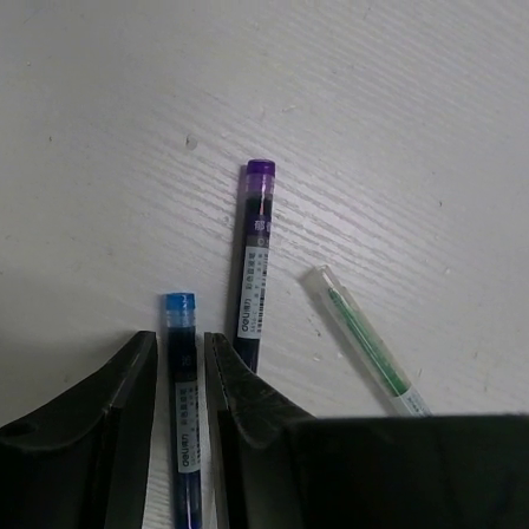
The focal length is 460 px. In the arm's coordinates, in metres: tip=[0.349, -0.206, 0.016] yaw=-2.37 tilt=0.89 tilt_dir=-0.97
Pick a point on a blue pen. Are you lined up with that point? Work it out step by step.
Blue pen: pixel (181, 396)
Going straight down, the gripper lands at: (178, 340)
Error right in the picture ~ 0.001 m
Error up in the picture ~ -0.018 m
Picture right, in the arm's axes = (cos(yaw), sin(yaw)) = (cos(-2.37), sin(-2.37)) = (-0.717, -0.697)
Picture up, in the arm's axes = (-sin(yaw), cos(yaw)) = (0.697, -0.717)
Move = error right * picture right + error up * picture up = 0.001 * (-0.717, -0.697) + (-0.018) * (0.697, -0.717) = (-0.013, 0.012) m
Goal = tip + move = (0.349, -0.206) + (-0.013, 0.012) = (0.336, -0.194) m
Length of the move = sqrt((-0.013)**2 + 0.012**2) = 0.018 m
Lined up (within 0.02 m)? 0.018 < 0.02, so yes
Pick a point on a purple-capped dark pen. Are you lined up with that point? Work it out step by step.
Purple-capped dark pen: pixel (254, 267)
Going straight down, the gripper lands at: (178, 340)
Error right in the picture ~ 0.024 m
Error up in the picture ~ 0.024 m
Picture right, in the arm's axes = (cos(yaw), sin(yaw)) = (cos(-2.37), sin(-2.37)) = (-0.717, -0.697)
Picture up, in the arm's axes = (-sin(yaw), cos(yaw)) = (0.697, -0.717)
Move = error right * picture right + error up * picture up = 0.024 * (-0.717, -0.697) + 0.024 * (0.697, -0.717) = (0.000, -0.034) m
Goal = tip + move = (0.349, -0.206) + (0.000, -0.034) = (0.349, -0.240) m
Length of the move = sqrt(0.000**2 + (-0.034)**2) = 0.034 m
Lined up (within 0.02 m)? 0.034 >= 0.02, so no
